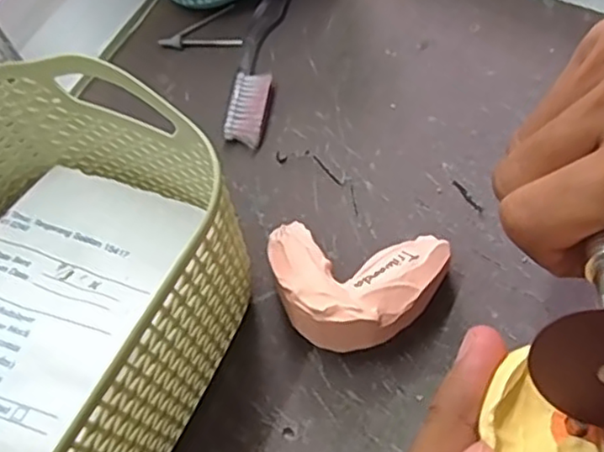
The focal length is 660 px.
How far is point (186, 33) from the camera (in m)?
0.333
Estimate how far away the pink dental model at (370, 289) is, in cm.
24.7
